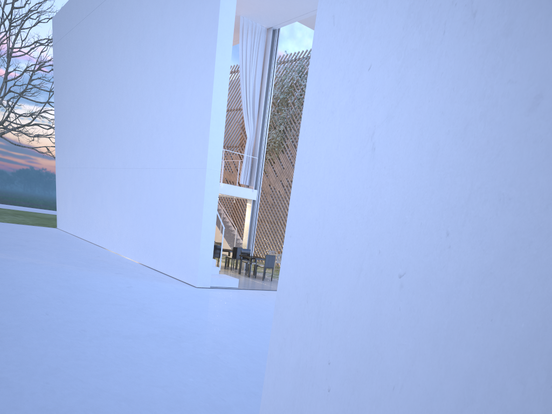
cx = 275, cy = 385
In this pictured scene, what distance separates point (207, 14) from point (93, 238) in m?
5.08

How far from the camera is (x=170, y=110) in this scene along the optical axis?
5.75 metres

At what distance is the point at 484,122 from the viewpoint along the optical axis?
2.29 ft

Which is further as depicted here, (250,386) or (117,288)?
(117,288)

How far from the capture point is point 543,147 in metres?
0.64

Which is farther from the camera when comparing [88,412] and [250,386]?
[250,386]

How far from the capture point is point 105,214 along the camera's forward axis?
8.13 m

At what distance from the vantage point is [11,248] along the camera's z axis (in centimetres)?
657

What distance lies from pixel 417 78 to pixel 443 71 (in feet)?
0.17

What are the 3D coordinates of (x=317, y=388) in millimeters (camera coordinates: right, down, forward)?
(99, 7, 1068)

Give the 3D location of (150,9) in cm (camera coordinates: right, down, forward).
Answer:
(-168, -502, 592)

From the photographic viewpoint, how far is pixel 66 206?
1027cm

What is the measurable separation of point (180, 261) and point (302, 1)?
12.7 feet

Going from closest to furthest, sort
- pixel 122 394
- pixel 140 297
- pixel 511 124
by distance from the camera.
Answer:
pixel 511 124
pixel 122 394
pixel 140 297

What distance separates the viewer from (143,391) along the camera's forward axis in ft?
7.59

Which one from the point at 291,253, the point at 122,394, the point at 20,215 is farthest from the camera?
the point at 20,215

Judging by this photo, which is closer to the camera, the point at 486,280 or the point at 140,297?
the point at 486,280

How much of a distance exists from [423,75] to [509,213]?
1.01 ft

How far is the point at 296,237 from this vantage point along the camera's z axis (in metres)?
1.08

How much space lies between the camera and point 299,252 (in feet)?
3.51

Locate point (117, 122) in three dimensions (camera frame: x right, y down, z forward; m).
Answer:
(-2.59, -4.30, 7.25)

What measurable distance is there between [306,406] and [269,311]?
153 inches

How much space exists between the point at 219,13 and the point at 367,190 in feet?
17.1
